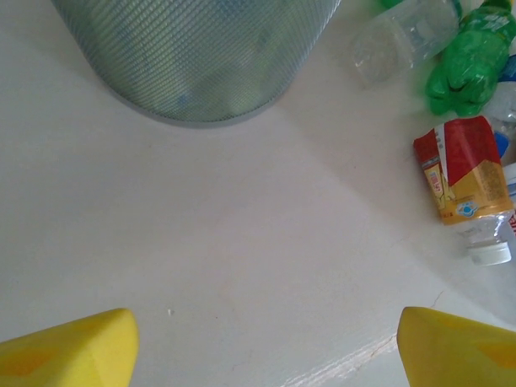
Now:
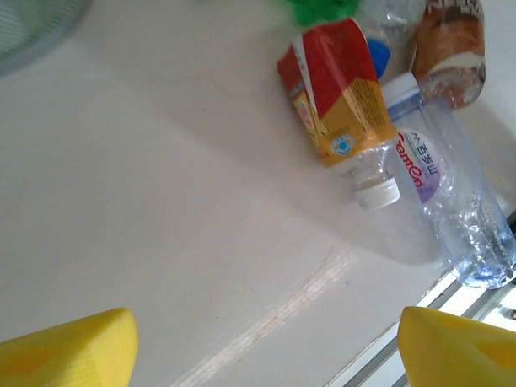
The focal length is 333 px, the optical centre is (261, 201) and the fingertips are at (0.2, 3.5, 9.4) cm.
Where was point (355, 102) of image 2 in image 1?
[482, 178]
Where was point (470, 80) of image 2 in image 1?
out of view
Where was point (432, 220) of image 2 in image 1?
out of view
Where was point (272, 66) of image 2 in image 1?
[409, 141]
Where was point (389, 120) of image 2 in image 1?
[508, 196]
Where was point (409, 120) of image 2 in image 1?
out of view
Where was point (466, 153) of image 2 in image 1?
out of view
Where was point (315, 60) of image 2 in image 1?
[452, 143]
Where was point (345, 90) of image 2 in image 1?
[475, 168]
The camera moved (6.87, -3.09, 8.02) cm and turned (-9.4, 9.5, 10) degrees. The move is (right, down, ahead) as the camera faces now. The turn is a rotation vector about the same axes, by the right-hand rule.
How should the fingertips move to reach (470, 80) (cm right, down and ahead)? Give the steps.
Same point in image 1: out of view, so can't triangulate
Estimated depth: about 25.2 cm
Right of the camera: about 16.0 cm
Down from the camera: about -9.3 cm
From the fingertips = (right, down, depth) - fingertips = (16.0, -9.3, 25.2) - (0.2, 3.5, 9.4) = (15.8, -12.8, 15.8) cm
Between the fingers? no
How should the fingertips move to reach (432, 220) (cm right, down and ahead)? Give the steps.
Same point in image 1: out of view, so can't triangulate
Estimated depth: about 27.7 cm
Right of the camera: about 14.4 cm
Down from the camera: about 1.6 cm
From the fingertips = (right, down, depth) - fingertips = (14.4, 1.6, 27.7) - (0.2, 3.5, 9.4) = (14.2, -1.9, 18.3) cm
Between the fingers? no
